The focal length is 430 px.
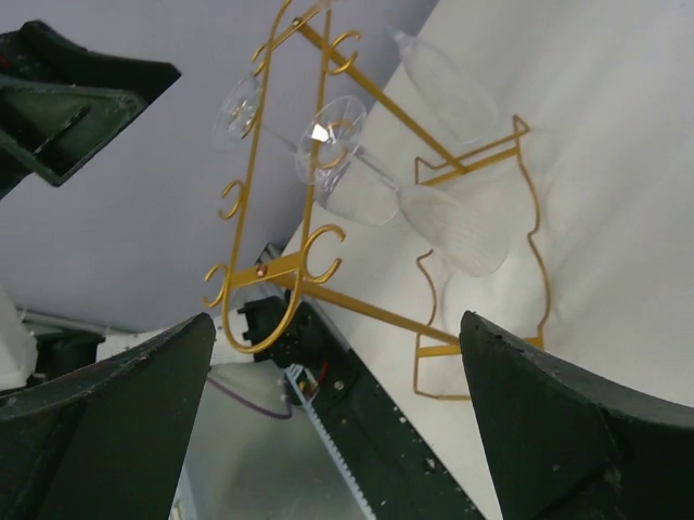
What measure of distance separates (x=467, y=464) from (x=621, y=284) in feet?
0.835

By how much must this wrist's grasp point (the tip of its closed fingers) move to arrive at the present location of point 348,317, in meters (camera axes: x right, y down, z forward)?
(0.006, 0.067, 0.534)

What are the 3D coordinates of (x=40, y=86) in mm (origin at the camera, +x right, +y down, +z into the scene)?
(-195, -113, 268)

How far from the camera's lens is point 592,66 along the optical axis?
519mm

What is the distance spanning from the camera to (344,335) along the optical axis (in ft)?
2.230

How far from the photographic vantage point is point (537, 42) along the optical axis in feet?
1.933

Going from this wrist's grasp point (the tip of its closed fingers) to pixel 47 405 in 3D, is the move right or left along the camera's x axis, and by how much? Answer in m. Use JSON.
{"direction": "left", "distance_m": 0.046}

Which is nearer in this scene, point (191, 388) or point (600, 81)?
point (191, 388)

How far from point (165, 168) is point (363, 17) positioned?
45.3 centimetres

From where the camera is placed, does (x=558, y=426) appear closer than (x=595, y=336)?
Yes

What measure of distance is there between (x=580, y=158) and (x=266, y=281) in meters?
0.416

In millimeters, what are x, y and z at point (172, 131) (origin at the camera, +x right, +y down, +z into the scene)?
(-297, -226, 722)

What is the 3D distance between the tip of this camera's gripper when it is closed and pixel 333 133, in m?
0.148

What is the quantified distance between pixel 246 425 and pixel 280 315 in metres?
0.297

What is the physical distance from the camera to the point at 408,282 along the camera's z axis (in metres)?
0.621

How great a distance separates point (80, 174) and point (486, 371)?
760mm

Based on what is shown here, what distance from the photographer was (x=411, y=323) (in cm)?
37.6

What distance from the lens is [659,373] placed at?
0.381 metres

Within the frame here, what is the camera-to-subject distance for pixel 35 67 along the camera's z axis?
0.327m

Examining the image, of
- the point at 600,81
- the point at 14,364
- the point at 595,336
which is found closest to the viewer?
the point at 595,336

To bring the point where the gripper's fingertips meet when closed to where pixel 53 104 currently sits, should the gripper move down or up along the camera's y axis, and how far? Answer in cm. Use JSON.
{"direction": "up", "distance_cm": 12.3}

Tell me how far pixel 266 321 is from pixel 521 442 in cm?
52.0

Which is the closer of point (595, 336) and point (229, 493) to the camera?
point (595, 336)

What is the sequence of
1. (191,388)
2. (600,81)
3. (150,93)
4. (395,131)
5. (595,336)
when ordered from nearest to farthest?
(191,388) → (150,93) → (595,336) → (600,81) → (395,131)

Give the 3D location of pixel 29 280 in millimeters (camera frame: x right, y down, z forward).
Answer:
(-552, 29, 731)

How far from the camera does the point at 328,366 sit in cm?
67.1

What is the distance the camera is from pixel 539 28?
0.594 metres
